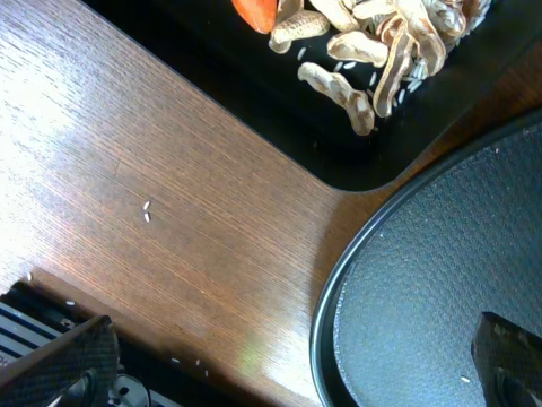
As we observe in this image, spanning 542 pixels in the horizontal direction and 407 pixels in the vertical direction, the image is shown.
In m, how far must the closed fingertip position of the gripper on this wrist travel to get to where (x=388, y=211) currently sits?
0.123

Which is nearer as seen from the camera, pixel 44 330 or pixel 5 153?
pixel 5 153

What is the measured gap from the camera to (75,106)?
0.706 ft

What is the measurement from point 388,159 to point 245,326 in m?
0.170

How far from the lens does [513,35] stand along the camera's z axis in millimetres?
143

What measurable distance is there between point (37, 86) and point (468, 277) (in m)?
0.278

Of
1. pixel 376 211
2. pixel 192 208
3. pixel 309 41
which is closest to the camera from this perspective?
pixel 309 41

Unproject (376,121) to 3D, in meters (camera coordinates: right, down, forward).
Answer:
(0.055, -0.043, 0.188)

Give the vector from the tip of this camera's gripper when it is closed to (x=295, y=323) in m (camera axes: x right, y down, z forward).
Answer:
(0.012, 0.054, 0.173)

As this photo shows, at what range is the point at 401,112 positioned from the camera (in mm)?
182

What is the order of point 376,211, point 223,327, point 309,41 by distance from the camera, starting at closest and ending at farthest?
point 309,41
point 376,211
point 223,327

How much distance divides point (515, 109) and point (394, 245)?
0.099 m

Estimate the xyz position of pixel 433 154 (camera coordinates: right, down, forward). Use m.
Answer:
(0.089, -0.027, 0.195)

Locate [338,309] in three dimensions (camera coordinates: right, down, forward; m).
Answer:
(0.047, 0.073, 0.251)

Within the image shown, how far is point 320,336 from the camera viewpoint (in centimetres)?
25.0

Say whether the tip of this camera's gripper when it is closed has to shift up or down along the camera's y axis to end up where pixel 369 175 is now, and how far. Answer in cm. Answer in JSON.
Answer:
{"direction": "up", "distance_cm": 4.7}

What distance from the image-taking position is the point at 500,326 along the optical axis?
8.0cm

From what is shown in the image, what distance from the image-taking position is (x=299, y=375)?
295 mm

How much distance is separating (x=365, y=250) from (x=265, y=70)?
0.121 m

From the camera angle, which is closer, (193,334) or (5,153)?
(5,153)

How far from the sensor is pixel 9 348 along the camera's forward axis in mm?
287

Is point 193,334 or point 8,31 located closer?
point 8,31

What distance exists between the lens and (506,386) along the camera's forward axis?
0.078 metres

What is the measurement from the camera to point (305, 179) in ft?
0.702

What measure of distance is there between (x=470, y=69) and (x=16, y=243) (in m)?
0.304

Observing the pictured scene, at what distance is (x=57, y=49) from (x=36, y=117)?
4.4 centimetres

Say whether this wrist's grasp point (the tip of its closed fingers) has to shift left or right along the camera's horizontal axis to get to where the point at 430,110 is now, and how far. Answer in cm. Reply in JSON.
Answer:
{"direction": "right", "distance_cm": 6.9}
